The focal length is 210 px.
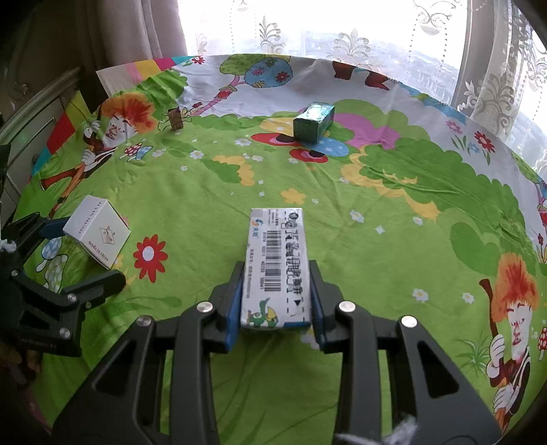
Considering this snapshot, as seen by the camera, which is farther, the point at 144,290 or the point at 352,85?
the point at 352,85

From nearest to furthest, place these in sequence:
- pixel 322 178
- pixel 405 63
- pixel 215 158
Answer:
pixel 322 178, pixel 215 158, pixel 405 63

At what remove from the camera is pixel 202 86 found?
1.128 feet

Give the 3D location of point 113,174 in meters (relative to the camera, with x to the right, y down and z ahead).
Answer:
(-0.214, -0.053, 0.210)

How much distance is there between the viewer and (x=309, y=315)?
0.08m

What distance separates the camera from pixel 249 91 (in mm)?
324

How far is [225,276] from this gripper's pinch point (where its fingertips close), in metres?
0.03

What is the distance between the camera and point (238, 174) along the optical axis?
0.19m

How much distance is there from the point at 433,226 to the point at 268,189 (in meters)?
0.15

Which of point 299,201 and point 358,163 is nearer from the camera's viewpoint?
point 299,201

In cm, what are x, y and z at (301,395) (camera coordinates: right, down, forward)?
(1.3, 9.4, 7.9)

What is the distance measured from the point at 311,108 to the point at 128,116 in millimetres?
311

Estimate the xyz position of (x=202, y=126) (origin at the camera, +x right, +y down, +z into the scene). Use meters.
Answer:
(-0.104, -0.125, 0.266)

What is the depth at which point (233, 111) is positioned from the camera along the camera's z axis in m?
0.29

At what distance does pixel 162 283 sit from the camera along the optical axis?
0.401 ft

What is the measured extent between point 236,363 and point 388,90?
1.207 ft

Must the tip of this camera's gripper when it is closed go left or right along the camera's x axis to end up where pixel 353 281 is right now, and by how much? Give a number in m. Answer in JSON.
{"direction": "right", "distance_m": 0.047}

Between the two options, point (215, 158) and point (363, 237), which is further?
point (215, 158)

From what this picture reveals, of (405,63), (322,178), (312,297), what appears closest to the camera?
(312,297)

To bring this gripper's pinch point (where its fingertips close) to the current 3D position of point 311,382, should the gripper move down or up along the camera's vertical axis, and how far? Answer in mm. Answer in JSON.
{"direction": "down", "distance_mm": 52}

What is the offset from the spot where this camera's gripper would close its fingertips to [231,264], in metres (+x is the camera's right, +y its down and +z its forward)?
(-0.031, -0.004, 0.003)

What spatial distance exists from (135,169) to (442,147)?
1.260ft

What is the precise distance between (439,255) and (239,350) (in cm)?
15.5

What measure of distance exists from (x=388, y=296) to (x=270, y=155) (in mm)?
166

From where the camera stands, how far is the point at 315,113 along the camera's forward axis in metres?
0.22

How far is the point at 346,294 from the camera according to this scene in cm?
11.6

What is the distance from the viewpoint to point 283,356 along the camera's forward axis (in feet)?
0.31
